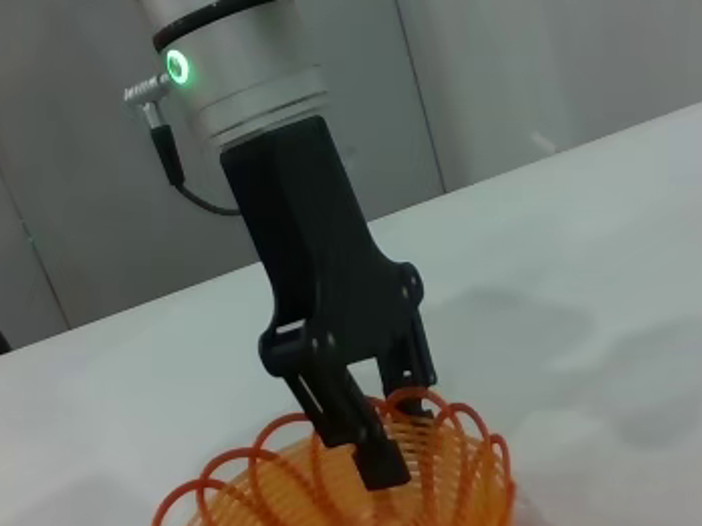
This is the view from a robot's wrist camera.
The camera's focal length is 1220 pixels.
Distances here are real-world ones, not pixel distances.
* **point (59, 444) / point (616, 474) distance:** 300 mm
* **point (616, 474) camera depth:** 513 mm
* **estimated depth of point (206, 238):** 2057 mm
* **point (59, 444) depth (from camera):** 650 mm
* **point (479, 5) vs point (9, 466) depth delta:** 1027 mm
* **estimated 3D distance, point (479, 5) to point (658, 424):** 1207 mm
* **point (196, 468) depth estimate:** 594 mm
